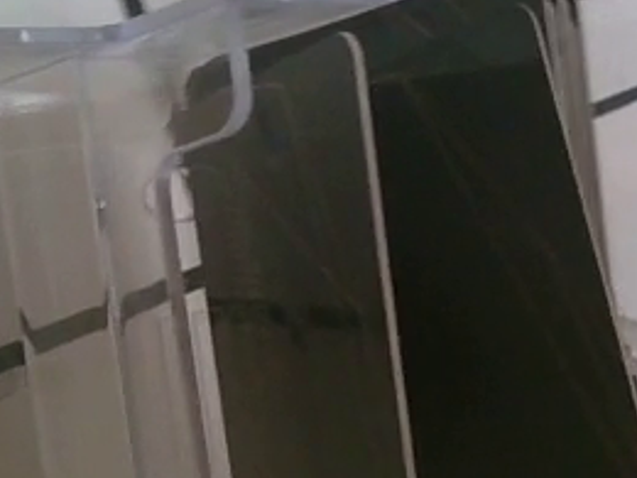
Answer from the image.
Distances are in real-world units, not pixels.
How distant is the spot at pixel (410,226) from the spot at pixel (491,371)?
Roughly 0.018 meters.
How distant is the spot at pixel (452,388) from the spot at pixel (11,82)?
Roughly 0.094 meters.
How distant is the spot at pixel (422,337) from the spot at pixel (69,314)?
Roughly 0.079 meters.
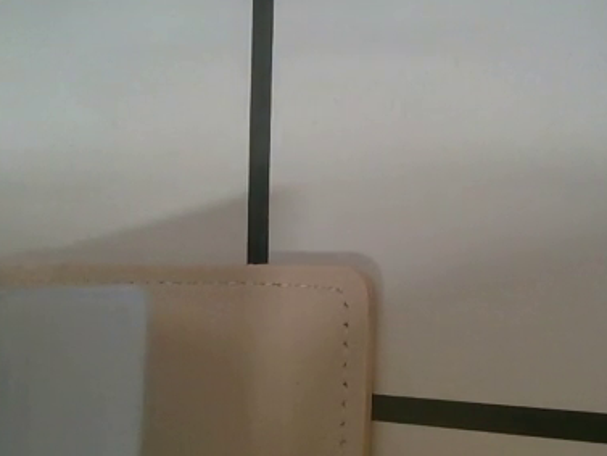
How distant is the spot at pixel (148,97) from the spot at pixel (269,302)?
Roughly 0.045 meters.
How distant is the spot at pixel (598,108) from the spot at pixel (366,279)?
Roughly 0.040 meters.
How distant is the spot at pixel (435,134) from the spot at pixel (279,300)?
Roughly 0.035 meters.
